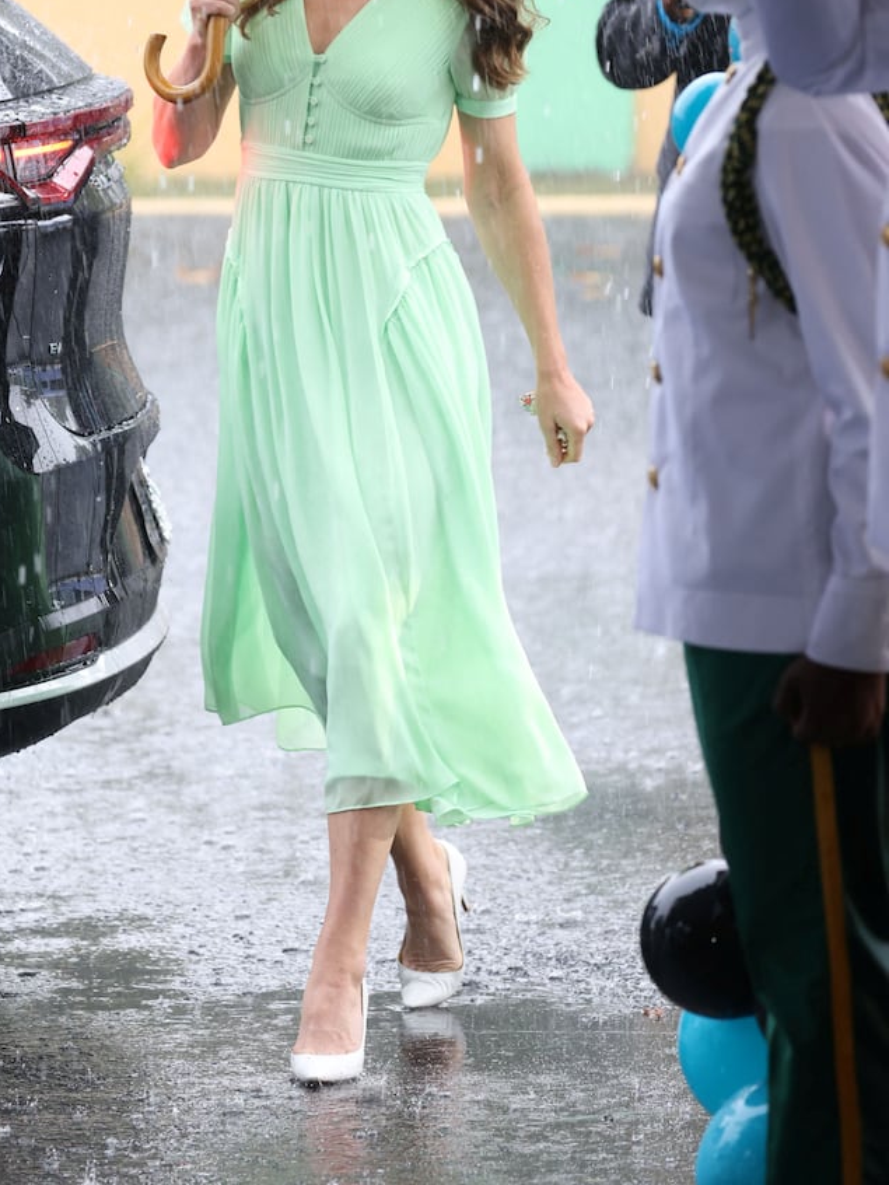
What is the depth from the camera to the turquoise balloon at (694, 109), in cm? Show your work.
Opposite edges: (724, 71), (676, 153)
Real size across the line of sight ≈ 12.3 cm
Apparent size = sqrt((724 - 676)^2 + (153 - 71)^2) = 95 px
Focal length ≈ 5380 px
Distance from the camera = focal length * real size / apparent size = 5380 * 12.3 / 95 = 696.6 cm
